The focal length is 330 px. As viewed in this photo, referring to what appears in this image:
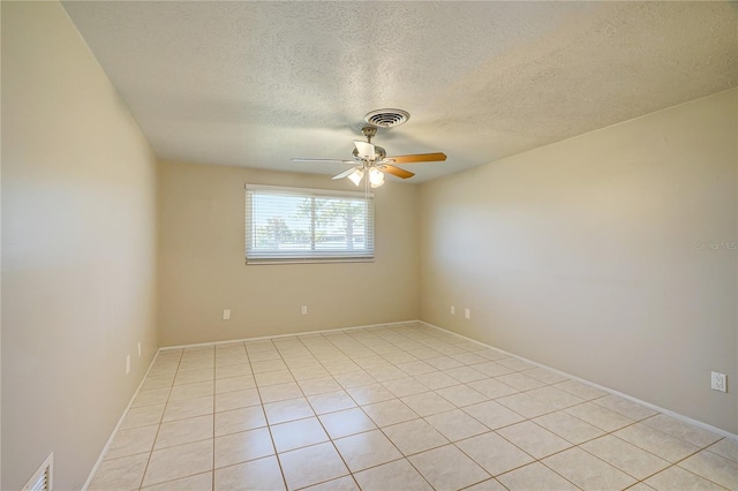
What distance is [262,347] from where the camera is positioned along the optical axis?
4.17 metres

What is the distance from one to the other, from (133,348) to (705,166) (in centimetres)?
449

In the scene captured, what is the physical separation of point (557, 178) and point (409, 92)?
1978 mm

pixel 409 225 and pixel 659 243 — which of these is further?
pixel 409 225

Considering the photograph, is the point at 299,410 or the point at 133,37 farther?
the point at 299,410

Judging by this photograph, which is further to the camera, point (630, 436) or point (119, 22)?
point (630, 436)

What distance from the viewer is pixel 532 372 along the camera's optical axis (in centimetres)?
335

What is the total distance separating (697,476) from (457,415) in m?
1.32

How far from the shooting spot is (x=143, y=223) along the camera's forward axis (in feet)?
10.4

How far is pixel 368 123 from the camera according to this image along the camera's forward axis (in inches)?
109

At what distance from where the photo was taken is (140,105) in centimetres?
245

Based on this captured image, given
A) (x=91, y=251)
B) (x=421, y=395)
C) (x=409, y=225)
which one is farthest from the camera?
(x=409, y=225)

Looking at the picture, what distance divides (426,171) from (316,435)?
342 centimetres

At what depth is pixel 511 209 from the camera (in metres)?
3.85

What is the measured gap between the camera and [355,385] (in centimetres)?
304

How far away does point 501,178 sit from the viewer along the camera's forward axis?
3.97m

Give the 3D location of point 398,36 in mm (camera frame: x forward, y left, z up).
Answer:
(1651, -145, 1033)

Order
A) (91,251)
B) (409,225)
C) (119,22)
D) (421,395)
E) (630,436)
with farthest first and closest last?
(409,225)
(421,395)
(630,436)
(91,251)
(119,22)

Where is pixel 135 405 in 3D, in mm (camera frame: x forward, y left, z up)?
(2633, 1837, -1256)

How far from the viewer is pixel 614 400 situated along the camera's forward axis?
108 inches

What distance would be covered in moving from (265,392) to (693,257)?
3.46 m

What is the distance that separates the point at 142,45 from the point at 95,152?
0.64 meters

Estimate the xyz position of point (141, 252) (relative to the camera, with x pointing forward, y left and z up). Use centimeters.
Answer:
(310, 211, -7)
